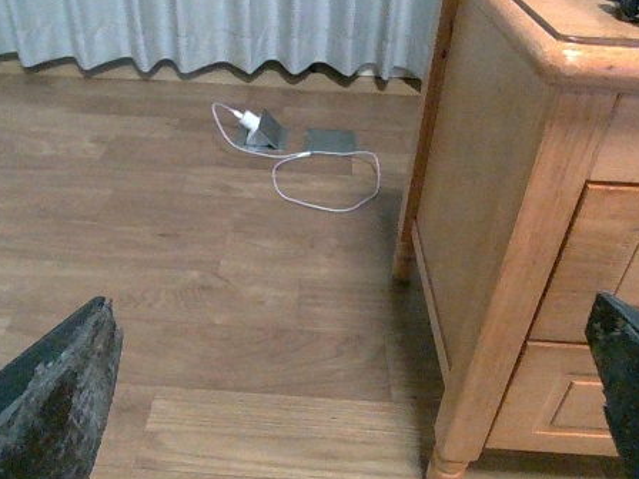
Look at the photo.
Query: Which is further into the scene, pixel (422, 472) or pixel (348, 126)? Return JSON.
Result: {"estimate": "pixel (348, 126)"}
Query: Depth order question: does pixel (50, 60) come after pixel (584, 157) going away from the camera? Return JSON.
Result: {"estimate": true}
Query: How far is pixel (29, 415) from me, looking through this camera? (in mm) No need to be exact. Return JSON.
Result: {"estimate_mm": 71}
